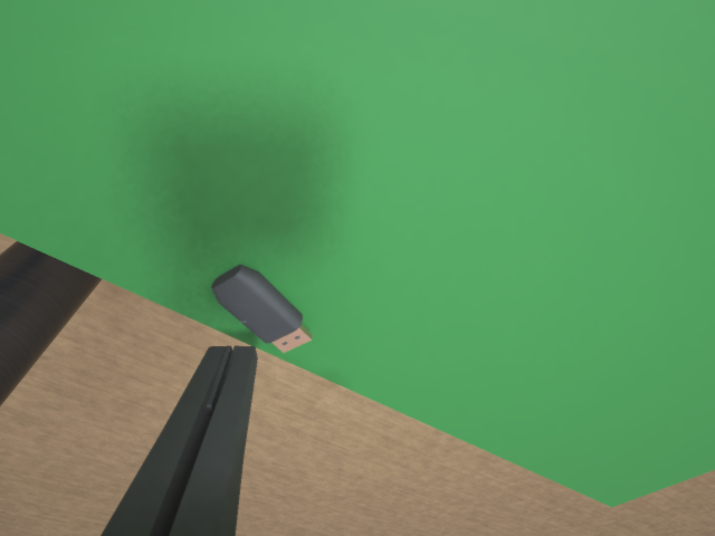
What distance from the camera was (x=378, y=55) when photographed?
99 mm

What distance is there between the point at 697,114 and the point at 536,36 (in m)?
0.053

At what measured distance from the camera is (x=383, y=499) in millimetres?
2428

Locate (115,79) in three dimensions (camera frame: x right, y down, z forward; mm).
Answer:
(-63, -49, 102)

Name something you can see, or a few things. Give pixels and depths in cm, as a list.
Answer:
- plug (260, 307): 14.0 cm

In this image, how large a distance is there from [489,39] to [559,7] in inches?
0.64

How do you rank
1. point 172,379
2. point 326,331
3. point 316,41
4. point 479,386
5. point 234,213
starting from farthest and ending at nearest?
1. point 172,379
2. point 479,386
3. point 326,331
4. point 234,213
5. point 316,41

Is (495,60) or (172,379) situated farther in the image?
(172,379)

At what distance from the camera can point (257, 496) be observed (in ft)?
7.862

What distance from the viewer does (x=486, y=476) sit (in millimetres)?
2242

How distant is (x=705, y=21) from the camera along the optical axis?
95 mm

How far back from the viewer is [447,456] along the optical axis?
2101 millimetres

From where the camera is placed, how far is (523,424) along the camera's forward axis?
20.3cm

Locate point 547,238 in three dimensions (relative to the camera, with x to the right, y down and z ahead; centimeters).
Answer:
(6.4, -1.0, 13.3)

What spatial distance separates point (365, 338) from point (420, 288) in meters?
0.034

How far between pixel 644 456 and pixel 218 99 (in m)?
0.276

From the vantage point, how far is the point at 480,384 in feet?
0.598

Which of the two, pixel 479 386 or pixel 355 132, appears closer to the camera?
pixel 355 132
